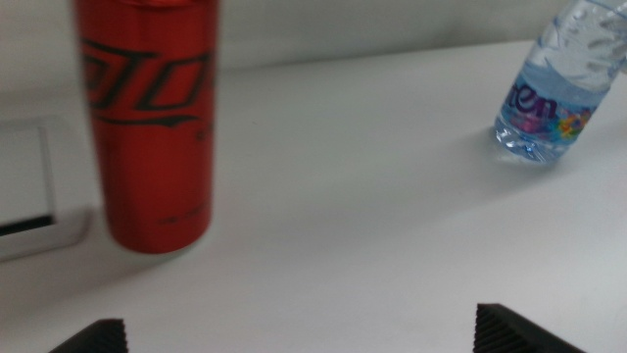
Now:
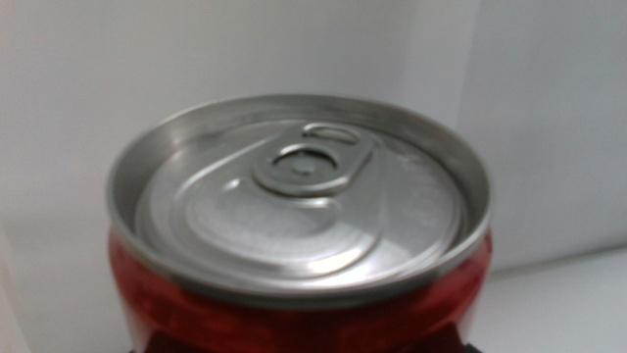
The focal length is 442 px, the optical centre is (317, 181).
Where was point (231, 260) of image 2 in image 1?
out of view
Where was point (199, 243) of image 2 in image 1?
out of view
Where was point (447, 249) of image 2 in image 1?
out of view
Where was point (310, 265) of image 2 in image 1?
out of view
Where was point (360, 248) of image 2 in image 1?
out of view
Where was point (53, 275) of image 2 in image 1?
out of view
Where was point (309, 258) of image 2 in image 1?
out of view
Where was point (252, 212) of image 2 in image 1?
out of view
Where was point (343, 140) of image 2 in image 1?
out of view
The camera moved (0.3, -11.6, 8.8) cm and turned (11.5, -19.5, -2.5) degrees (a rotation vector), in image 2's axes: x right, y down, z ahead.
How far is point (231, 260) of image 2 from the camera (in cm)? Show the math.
Match in image 1: out of view, so can't triangulate
Depth ~ 15.3 cm
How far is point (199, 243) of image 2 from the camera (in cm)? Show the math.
Match in image 1: out of view, so can't triangulate
Depth ~ 15.5 cm
